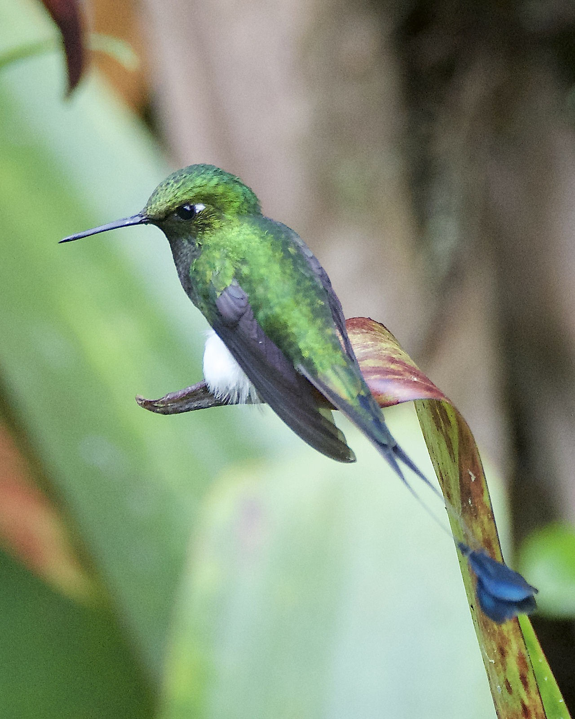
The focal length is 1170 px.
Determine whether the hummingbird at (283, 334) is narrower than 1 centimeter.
Nope
